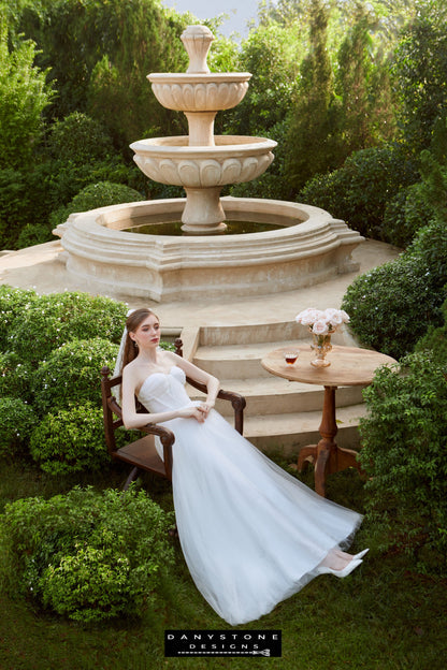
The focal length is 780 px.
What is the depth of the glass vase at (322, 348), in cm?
591.8
